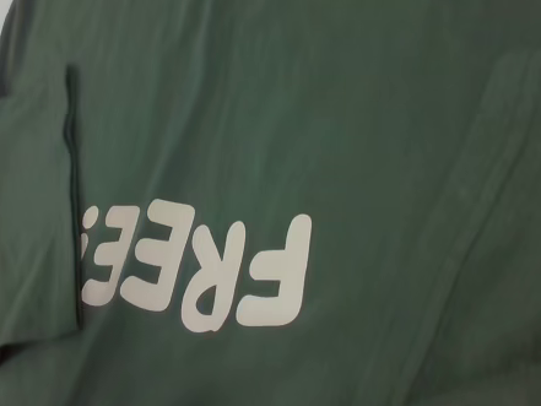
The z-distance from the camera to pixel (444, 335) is 243 mm.
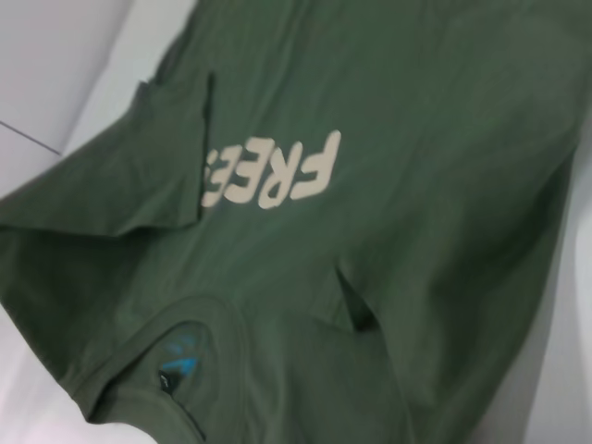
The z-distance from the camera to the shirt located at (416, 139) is 303 mm.
